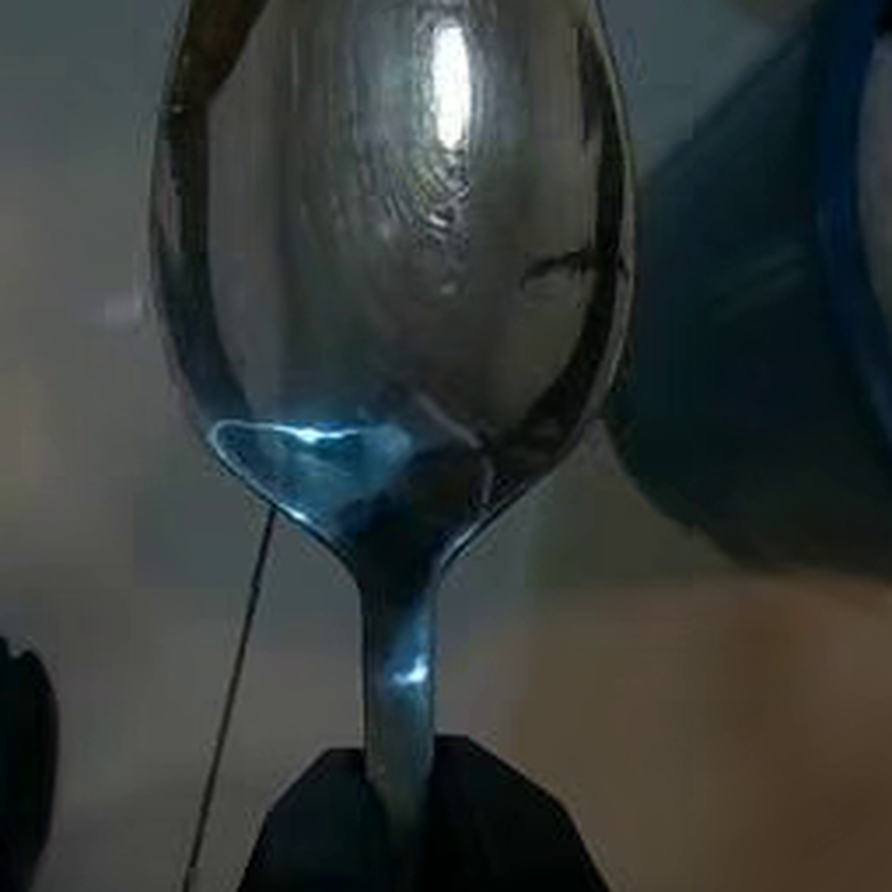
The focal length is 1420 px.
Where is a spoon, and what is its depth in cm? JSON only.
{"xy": [397, 152], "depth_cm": 11.3}
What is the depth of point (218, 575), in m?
0.62
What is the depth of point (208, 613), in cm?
62.5
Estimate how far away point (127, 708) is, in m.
0.62
